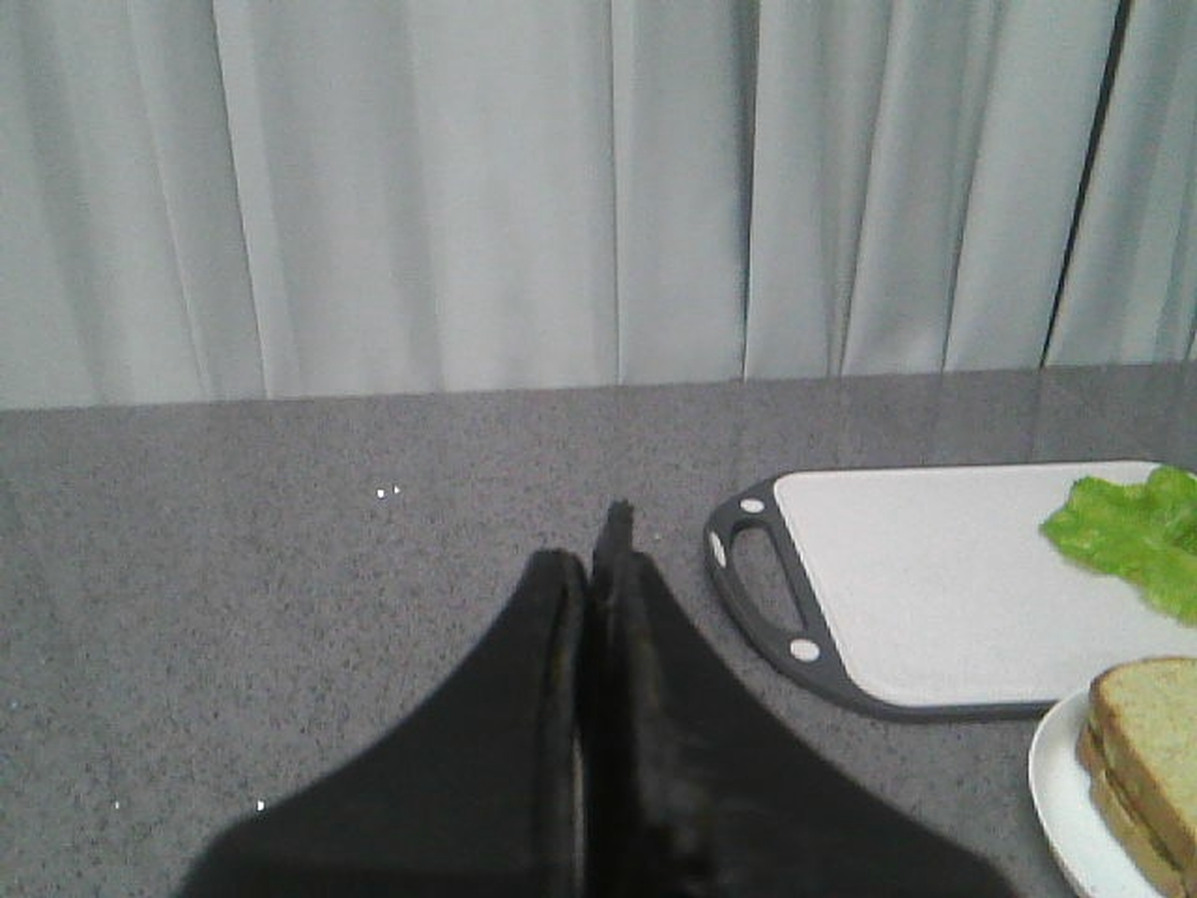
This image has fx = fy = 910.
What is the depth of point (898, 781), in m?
0.423
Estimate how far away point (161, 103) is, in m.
0.698
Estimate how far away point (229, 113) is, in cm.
70.5
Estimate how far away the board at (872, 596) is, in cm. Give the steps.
Physical size ≈ 24.1 cm
Endpoints: (723, 602), (1130, 587)
Apparent size = √((1130 - 723)² + (602 - 587)²) = 407 px
Depth = focal length × physical size / apparent size = 910 × 24.1 / 407 = 53.9 cm
